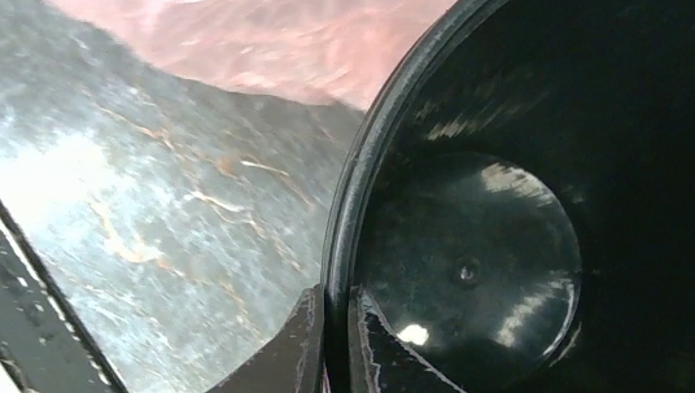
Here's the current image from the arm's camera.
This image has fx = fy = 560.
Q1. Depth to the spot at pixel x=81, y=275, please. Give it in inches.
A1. approximately 14.4 in

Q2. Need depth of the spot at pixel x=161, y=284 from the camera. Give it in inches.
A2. approximately 14.9 in

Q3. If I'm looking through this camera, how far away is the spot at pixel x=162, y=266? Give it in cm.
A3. approximately 37.9 cm

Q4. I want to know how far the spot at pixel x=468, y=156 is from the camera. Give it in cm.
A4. approximately 25.5 cm

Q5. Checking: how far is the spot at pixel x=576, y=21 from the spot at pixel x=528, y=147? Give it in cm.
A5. approximately 7.1 cm

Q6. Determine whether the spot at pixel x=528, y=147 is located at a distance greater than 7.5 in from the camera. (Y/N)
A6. Y

